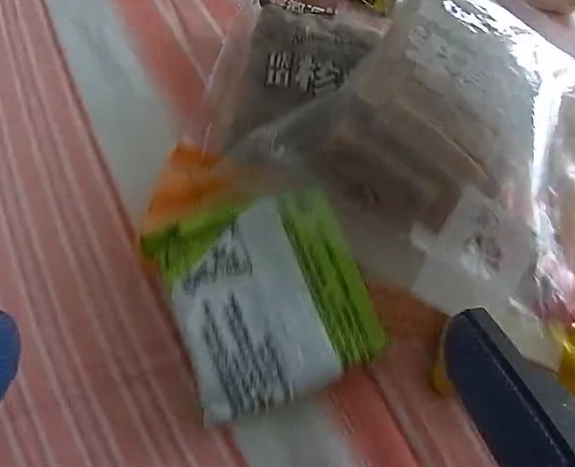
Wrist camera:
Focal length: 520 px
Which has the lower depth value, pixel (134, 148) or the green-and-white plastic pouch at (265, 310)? The green-and-white plastic pouch at (265, 310)
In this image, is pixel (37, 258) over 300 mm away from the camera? No
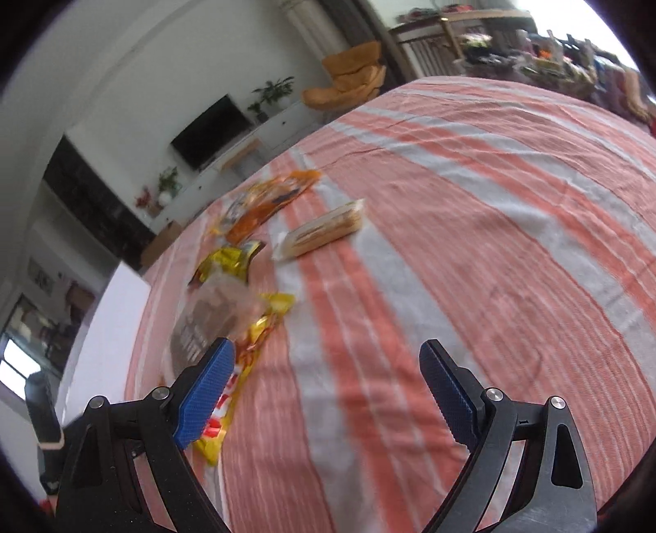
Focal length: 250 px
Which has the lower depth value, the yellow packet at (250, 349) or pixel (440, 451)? Pixel (440, 451)
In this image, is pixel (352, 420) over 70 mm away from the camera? Yes
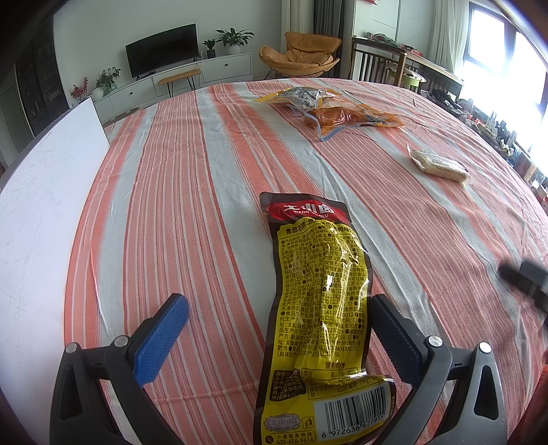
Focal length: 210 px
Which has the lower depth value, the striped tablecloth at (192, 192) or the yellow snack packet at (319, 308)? The yellow snack packet
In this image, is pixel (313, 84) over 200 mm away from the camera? Yes
